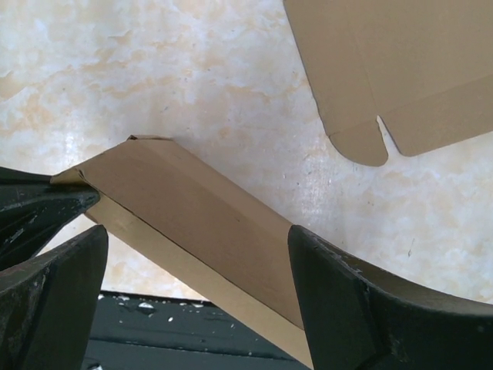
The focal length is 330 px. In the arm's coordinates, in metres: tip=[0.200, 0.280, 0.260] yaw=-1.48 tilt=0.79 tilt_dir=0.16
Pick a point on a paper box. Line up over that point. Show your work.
Paper box: at (420, 63)
Where the gripper would land: (216, 187)
Error right in the image ≈ 0.221 m
Error up in the image ≈ 0.138 m
Image right, in the arm's axes = (cos(yaw), sin(yaw)) = (cos(-1.48), sin(-1.48)) = (0.091, -0.996)
Image up, in the arm's axes = (-sin(yaw), cos(yaw)) = (0.996, 0.091)
Move = error right · image right + error up · image up = 0.221 · (0.091, -0.996) + 0.138 · (0.996, 0.091) = (0.158, -0.208) m
New position = tip + move = (0.200, 0.280) + (0.158, -0.208) = (0.358, 0.072) m
Distance to move = √(0.158² + (-0.208)²) = 0.261 m
Lined up already (within 0.02 m)? 0.261 ≥ 0.02, so no
